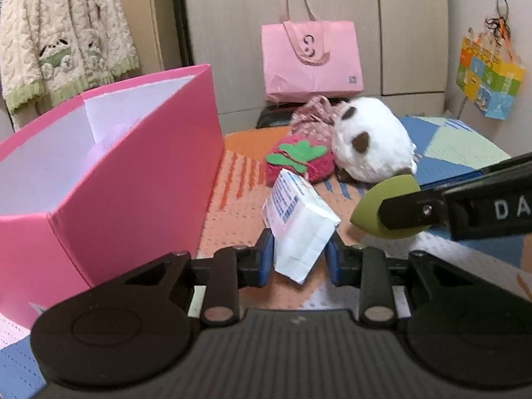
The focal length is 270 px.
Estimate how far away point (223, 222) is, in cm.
22.1
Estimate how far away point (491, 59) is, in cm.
64.7
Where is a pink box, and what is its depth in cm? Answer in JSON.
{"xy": [107, 183], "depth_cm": 8.7}
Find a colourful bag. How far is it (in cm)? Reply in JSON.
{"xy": [308, 58], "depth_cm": 82.7}
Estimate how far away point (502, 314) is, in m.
0.05
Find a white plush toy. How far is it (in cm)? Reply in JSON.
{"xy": [374, 148], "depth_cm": 22.2}
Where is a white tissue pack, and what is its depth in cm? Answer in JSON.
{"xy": [303, 223], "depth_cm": 13.1}
